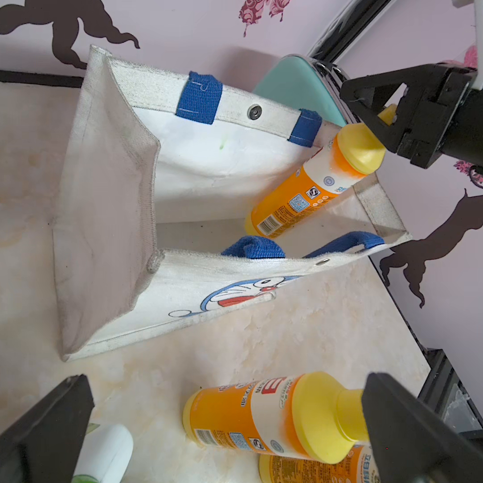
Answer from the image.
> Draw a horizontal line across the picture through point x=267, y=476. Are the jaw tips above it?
Yes.
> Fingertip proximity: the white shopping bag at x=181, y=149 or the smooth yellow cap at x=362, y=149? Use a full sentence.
Measured against the white shopping bag at x=181, y=149 and the smooth yellow cap at x=362, y=149, the gripper tips sit closer to the white shopping bag.
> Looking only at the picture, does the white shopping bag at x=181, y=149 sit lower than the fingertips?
No.
